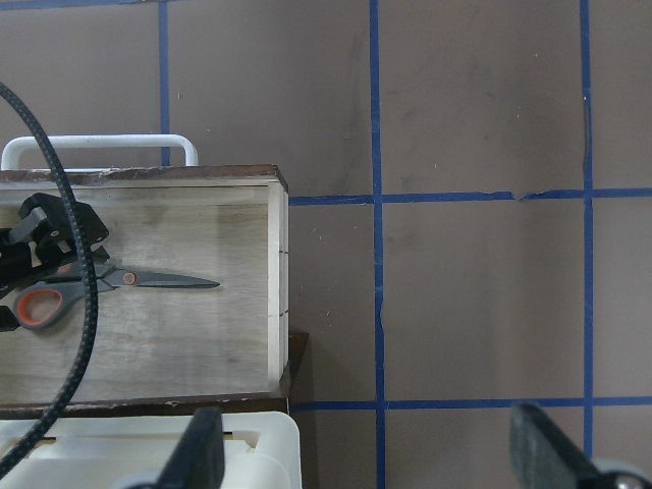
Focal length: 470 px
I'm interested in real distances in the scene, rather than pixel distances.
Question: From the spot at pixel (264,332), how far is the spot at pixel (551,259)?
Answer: 338 millimeters

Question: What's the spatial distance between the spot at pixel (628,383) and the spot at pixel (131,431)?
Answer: 527 millimeters

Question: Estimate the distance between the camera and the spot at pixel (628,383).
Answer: 540 millimeters

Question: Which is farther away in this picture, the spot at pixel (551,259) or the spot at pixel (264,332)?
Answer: the spot at pixel (551,259)

